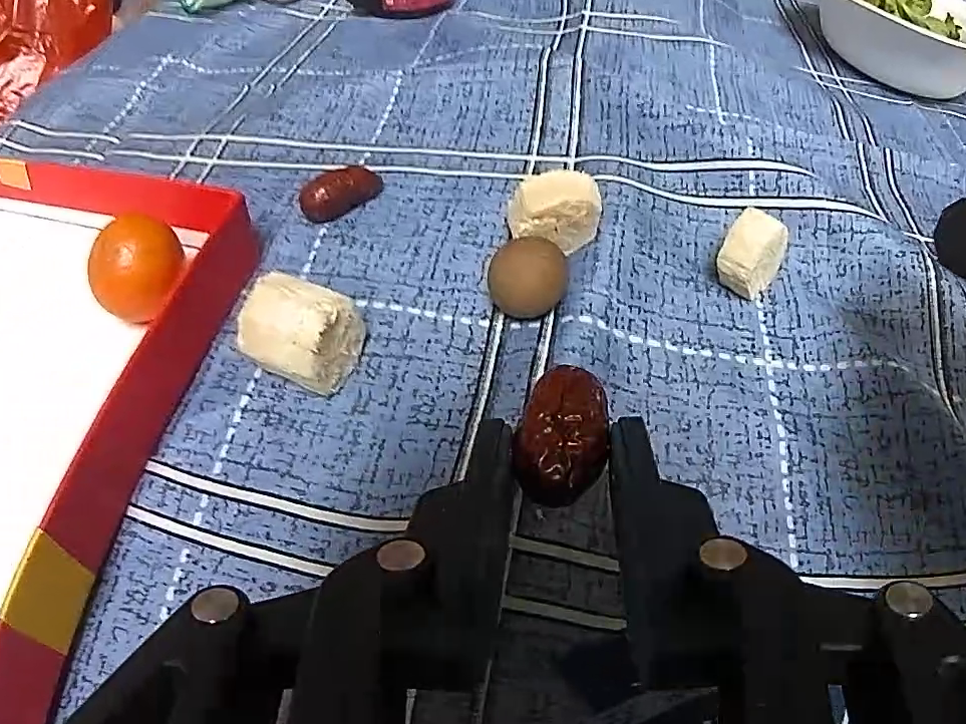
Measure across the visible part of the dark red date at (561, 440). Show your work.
Real span ≈ 2.9 cm
Edges: (558, 506), (565, 365)
Span in pixels = √((565 - 558)² + (506 - 365)²) = 141 px
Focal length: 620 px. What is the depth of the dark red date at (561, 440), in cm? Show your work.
Distance = focal length · real span / span in pixels = 620 · 2.9 / 141 = 12.8 cm
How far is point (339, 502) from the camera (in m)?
0.14
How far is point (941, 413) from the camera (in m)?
0.17
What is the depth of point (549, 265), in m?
0.18
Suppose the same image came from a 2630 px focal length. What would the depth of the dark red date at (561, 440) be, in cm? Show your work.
Distance = focal length · real span / span in pixels = 2630 · 2.9 / 141 = 54.1 cm
